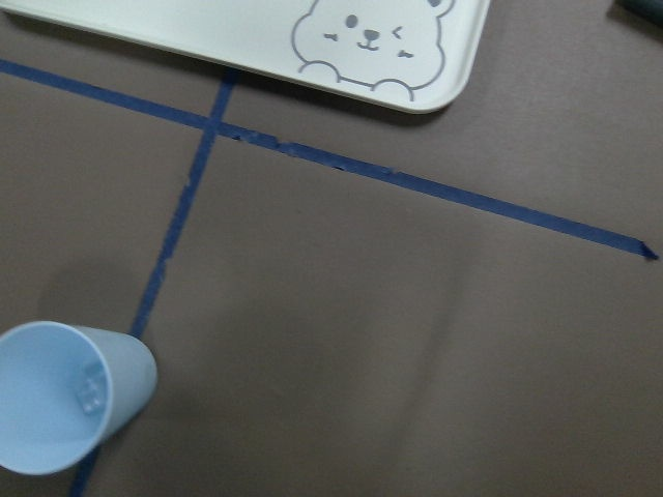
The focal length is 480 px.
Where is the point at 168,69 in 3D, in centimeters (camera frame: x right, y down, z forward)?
(-12.3, -13.2, 35.7)

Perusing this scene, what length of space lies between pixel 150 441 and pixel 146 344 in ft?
0.212

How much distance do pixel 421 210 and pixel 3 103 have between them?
0.323 m

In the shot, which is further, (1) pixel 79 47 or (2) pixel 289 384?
(1) pixel 79 47

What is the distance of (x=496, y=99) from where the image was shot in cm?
34.0

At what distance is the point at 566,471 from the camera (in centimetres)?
30.5

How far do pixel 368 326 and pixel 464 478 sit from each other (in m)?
0.114

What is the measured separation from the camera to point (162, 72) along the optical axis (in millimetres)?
357

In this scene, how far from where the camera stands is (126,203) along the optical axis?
0.345 meters

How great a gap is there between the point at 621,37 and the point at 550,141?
9.4cm

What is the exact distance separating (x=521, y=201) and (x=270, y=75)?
0.198 meters

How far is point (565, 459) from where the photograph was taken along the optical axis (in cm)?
30.6

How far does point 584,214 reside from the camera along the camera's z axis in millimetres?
326

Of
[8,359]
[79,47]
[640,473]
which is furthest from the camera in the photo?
[79,47]

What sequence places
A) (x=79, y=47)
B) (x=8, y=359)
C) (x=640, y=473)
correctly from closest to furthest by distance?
(x=8, y=359), (x=640, y=473), (x=79, y=47)

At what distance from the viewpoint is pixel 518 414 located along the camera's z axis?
12.27 inches

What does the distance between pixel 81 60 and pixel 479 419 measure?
0.386 meters

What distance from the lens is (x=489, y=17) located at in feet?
1.145

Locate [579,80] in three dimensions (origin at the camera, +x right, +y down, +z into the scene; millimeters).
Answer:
(175, -118, 339)

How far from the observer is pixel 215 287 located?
0.333 meters

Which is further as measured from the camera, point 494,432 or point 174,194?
point 174,194

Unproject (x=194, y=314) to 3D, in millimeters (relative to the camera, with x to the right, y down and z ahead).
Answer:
(-96, 47, 332)

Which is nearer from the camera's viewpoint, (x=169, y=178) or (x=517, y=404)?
(x=517, y=404)
